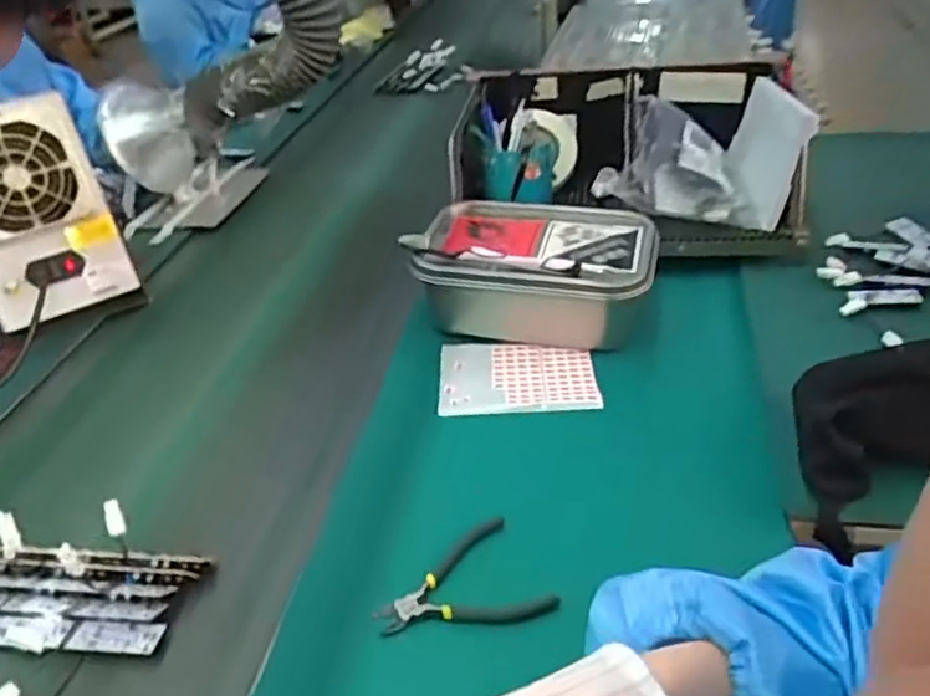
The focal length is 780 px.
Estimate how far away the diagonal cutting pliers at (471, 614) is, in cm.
56.3
